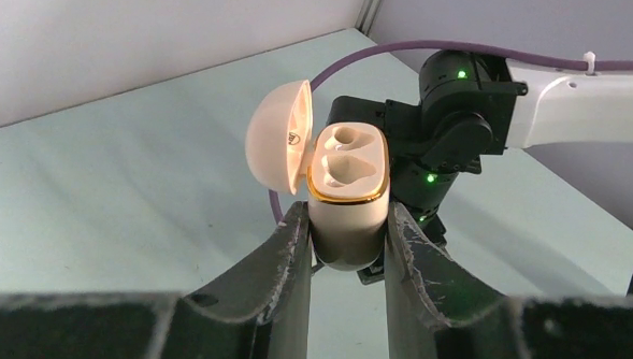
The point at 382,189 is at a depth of 12.3 cm.
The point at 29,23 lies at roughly 51.6 cm from the camera.
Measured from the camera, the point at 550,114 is 32.3 cm away.
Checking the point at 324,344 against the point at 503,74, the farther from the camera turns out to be the point at 503,74.
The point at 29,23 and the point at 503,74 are 49.4 cm apart.
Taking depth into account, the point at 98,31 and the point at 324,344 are 63.9 cm apart.
